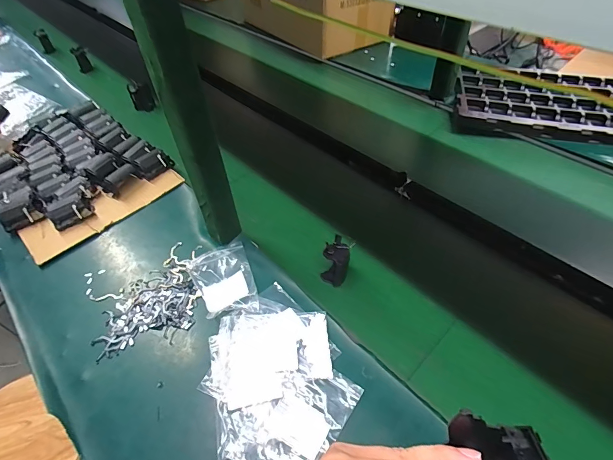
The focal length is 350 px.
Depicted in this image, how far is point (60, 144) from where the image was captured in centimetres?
77.7

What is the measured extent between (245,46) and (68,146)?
0.683 meters

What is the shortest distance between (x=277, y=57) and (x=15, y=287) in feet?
3.113

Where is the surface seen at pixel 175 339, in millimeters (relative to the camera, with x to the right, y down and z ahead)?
(-189, 158, 510)

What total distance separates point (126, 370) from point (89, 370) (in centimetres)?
5.0

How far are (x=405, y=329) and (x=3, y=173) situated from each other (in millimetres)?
837

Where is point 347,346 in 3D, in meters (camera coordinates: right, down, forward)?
(0.057, 0.160, 0.486)

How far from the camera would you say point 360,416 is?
1.411 ft

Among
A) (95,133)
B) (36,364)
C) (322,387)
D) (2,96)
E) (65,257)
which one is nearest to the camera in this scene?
(322,387)

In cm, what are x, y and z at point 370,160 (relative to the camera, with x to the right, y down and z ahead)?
(13.7, -14.8, 75.3)

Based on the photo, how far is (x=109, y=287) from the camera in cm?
57.3

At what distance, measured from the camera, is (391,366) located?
18.43 inches

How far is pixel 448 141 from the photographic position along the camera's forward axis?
83.1cm

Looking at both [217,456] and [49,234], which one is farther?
[49,234]

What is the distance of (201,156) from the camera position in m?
0.473

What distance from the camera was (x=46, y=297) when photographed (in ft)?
1.855

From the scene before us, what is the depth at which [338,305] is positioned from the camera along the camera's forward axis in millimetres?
538

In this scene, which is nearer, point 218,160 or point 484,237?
point 218,160

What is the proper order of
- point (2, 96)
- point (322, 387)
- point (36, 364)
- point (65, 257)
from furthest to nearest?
point (2, 96) → point (65, 257) → point (36, 364) → point (322, 387)

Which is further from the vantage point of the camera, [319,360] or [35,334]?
[35,334]

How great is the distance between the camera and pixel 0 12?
1416mm

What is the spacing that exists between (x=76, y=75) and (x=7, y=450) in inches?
42.13

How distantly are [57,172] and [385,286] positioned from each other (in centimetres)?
67.4
